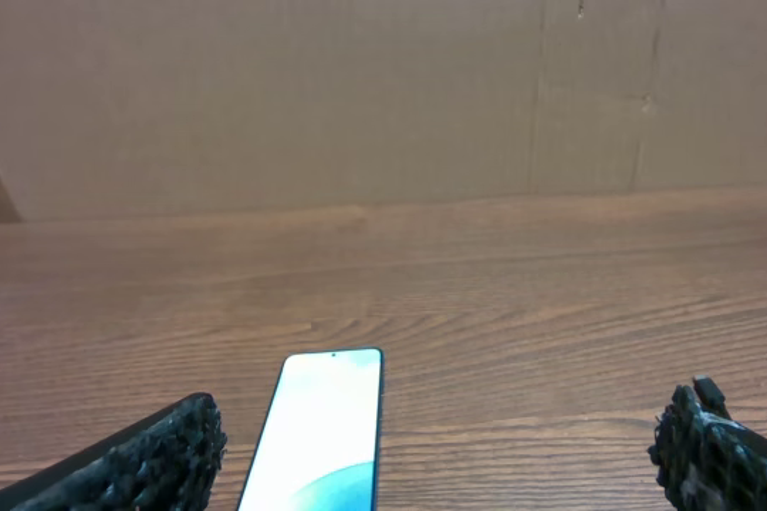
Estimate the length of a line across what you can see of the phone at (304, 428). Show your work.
True size ~ 7.7 cm
Opposite edges: (264, 426), (379, 433)
Apparent size = sqrt((379 - 264)**2 + (433 - 426)**2) = 115 px
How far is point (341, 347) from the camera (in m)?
0.376
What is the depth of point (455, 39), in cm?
54.0
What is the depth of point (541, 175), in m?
0.630
